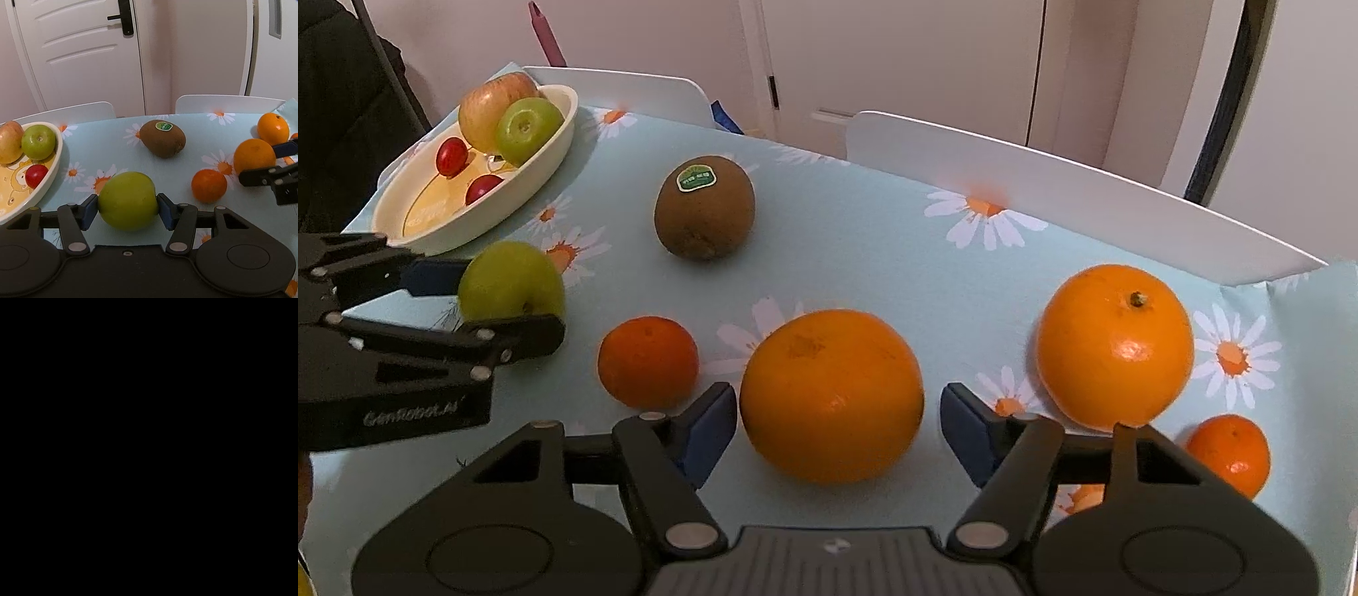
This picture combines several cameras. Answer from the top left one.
<question>Would the kiwi located at x=162, y=142 make it through a 45mm-wide passage?</question>
<answer>no</answer>
<question>What is the depth value of the green apple located at x=128, y=200?</question>
<answer>125mm</answer>
<question>From this photo, how wide is the green apple located at x=128, y=200?</question>
<answer>48mm</answer>
<question>i need the depth for the kiwi located at x=162, y=142</question>
<answer>201mm</answer>
<question>How far is the cream oval bowl located at x=51, y=174 from me, looking through this camera?</question>
<answer>182mm</answer>
